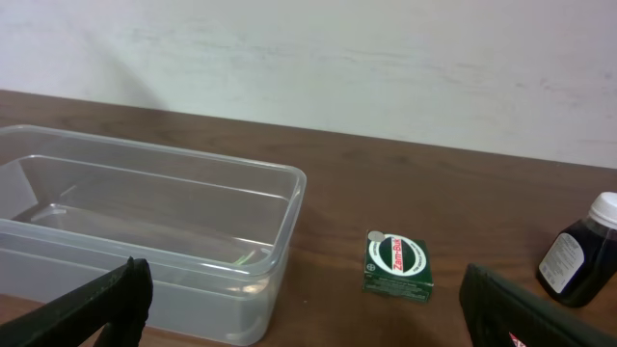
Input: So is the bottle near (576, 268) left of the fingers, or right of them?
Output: right
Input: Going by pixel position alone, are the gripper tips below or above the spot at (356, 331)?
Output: above
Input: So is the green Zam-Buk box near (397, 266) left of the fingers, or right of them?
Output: right
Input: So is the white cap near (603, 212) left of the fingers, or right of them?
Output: right
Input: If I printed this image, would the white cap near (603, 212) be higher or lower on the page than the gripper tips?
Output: higher
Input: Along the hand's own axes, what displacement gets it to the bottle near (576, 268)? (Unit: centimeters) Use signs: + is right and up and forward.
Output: 24.7, -12.7, 15.1
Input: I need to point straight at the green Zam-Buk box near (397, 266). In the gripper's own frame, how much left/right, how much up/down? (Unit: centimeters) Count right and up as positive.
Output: 8.6, -13.2
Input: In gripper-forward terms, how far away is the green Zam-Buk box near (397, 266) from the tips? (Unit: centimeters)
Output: 16.0
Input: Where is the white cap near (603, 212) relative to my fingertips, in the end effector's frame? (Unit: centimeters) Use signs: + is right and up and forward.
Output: 25.4, -7.1, 15.8
